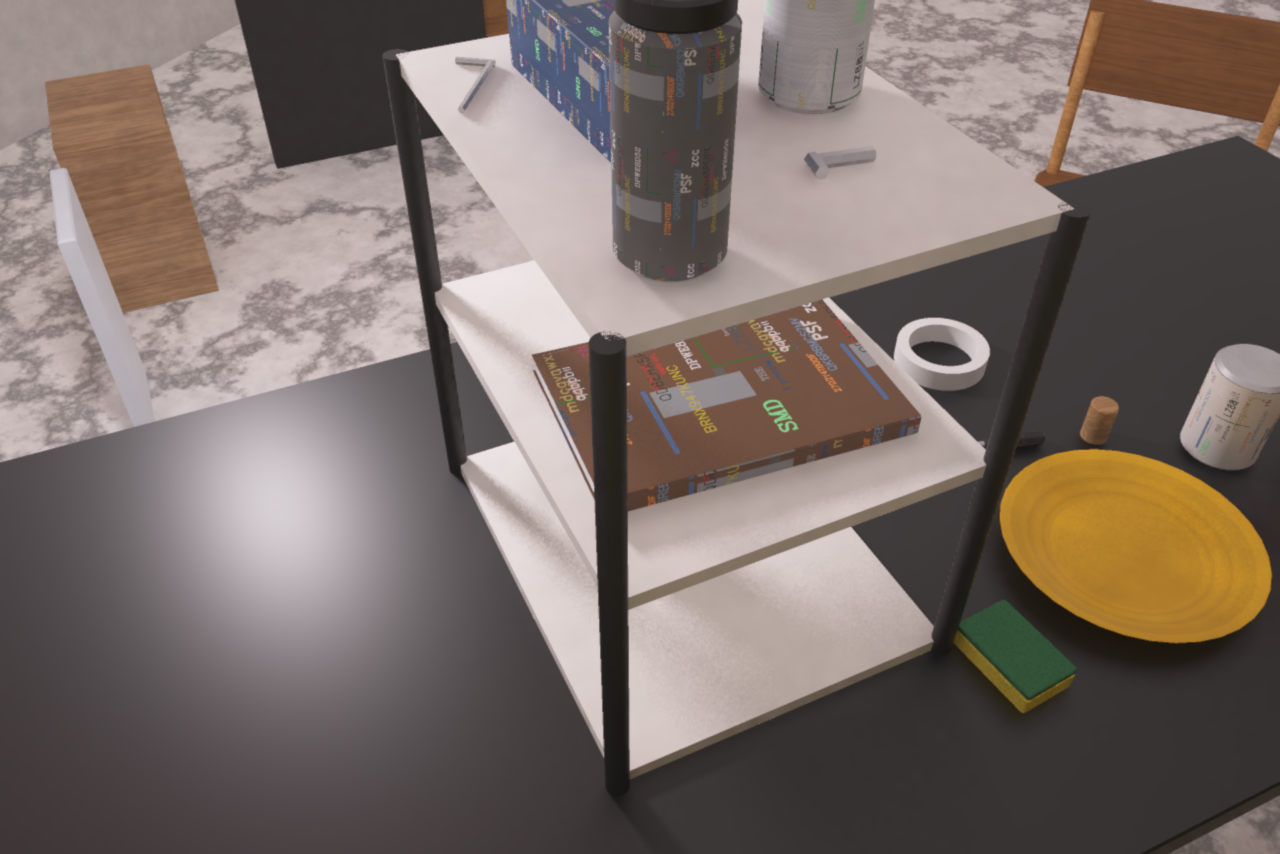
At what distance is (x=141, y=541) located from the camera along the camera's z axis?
3.379ft

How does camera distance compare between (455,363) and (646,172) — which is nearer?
(646,172)

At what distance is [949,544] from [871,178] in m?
0.463

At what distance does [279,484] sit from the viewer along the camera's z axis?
3.564 ft

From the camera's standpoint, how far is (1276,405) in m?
1.042

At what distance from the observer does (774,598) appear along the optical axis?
96.5 centimetres

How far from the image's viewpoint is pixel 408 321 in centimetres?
279.7

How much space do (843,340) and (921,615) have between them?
26.0cm

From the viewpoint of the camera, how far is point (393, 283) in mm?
2923

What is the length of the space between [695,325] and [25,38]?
365.1cm

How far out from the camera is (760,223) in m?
0.640

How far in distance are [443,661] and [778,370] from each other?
1.235 feet

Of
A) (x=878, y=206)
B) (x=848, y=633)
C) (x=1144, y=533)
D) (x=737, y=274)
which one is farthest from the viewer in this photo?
(x=1144, y=533)

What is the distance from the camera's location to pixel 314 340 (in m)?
2.738

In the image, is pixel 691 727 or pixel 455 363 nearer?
pixel 691 727

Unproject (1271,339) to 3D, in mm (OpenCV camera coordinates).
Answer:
(731, -101, 1264)

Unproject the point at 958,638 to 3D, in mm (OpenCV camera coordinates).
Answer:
(272, 181, 934)
